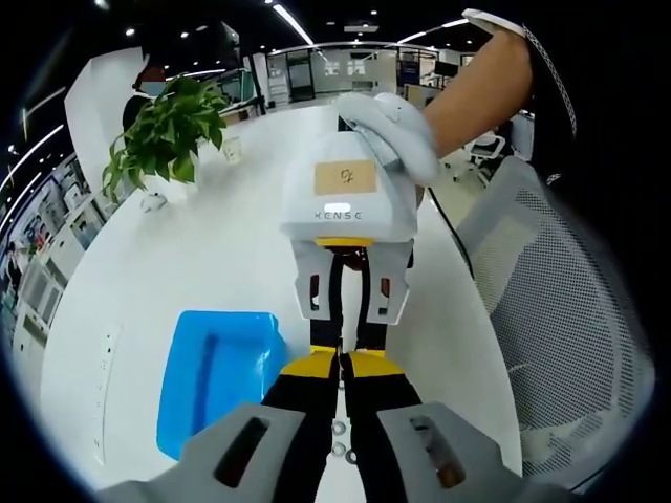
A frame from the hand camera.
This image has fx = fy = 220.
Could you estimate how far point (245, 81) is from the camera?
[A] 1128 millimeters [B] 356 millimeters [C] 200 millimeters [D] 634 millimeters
[A]
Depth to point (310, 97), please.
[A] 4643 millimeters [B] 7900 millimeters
[A]
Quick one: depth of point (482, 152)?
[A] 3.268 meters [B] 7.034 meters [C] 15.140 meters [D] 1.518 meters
[D]
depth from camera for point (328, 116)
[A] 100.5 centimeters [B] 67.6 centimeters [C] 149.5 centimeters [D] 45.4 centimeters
[A]
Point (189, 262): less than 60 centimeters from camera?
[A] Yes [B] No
[A]
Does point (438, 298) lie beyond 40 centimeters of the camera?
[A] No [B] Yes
[A]
